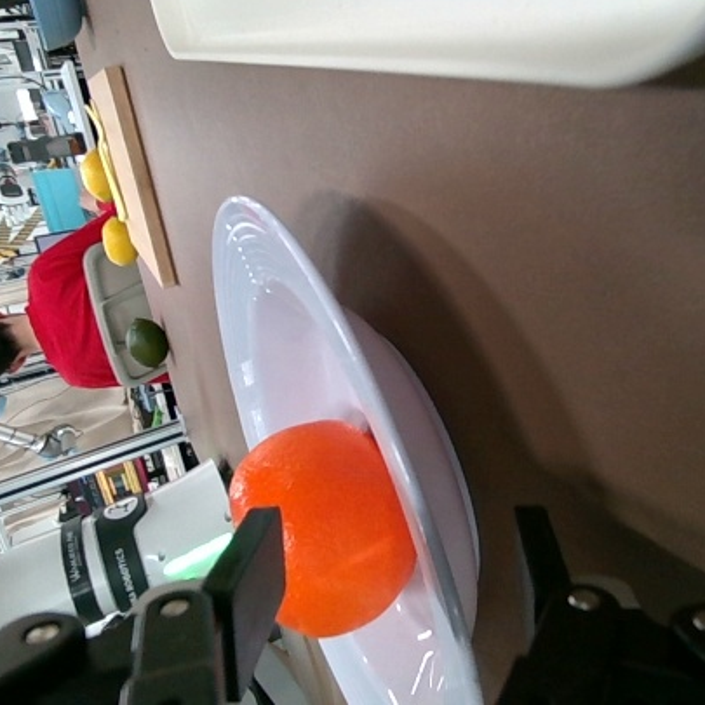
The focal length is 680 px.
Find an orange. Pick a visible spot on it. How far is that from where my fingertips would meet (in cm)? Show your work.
Where the fingertips would meet: pixel (396, 535), depth ≈ 16.4 cm
Orange: pixel (322, 530), depth ≈ 19.6 cm
Forward = object depth - fingertip depth = 19.6 - 16.4 = 3.2 cm
Right of the fingertips ≈ -2.4 cm
Down from the fingertips ≈ 1.0 cm
Straight-line distance = sqrt(forward^2 + right^2 + down^2) = sqrt(3.2^2 + (-2.4)^2 + 1.0^2) = 4.1 cm
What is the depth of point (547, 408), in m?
0.15
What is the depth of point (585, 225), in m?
0.12
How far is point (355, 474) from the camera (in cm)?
20.5
